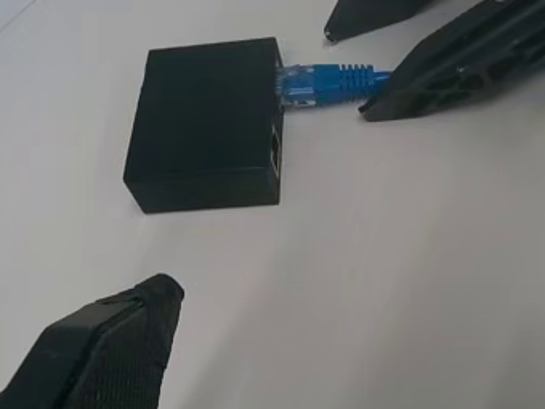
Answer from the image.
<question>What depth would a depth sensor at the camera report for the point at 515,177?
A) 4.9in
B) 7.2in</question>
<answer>B</answer>
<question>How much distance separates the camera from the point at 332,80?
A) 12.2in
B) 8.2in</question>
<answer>B</answer>
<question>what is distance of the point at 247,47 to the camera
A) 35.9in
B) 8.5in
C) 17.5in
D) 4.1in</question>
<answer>B</answer>
